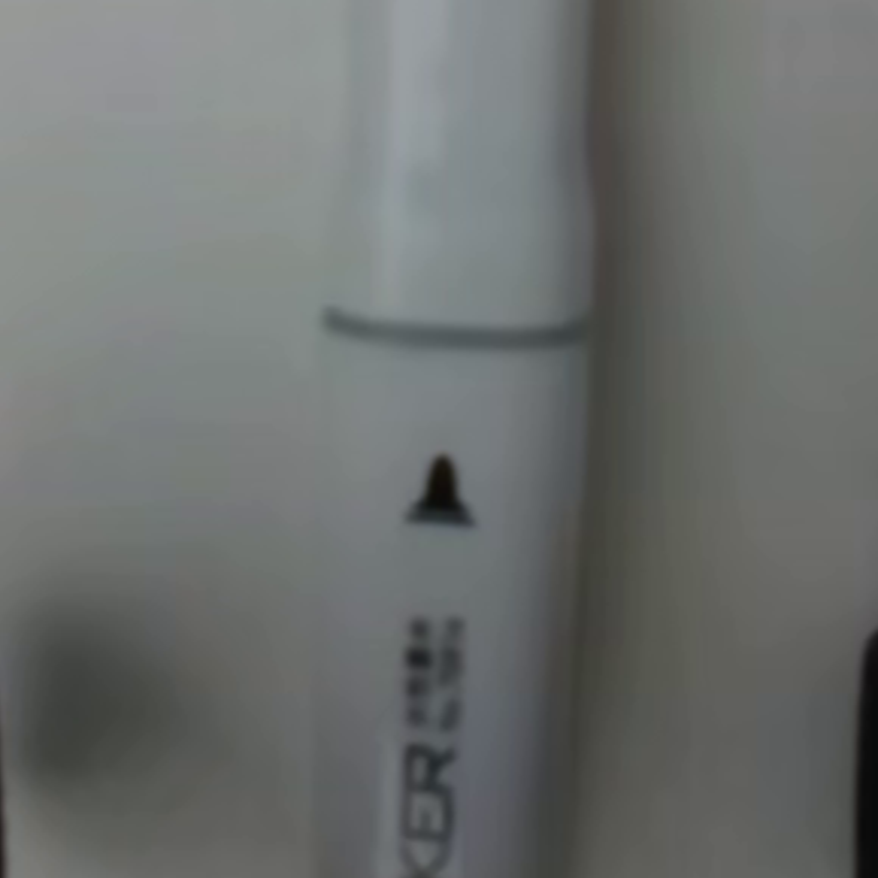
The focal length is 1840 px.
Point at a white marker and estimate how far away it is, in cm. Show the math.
Location: (458, 443)
Edges: (323, 316), (593, 328)
Size in pixels = √((593 − 323)² + (328 − 316)²) = 270 px
Actual size ≈ 1.6 cm
Depth = focal length × actual size / size in pixels = 1840 × 1.6 / 270 = 10.9 cm
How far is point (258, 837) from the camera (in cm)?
13.6
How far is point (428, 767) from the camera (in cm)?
11.5
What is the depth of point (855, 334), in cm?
12.1
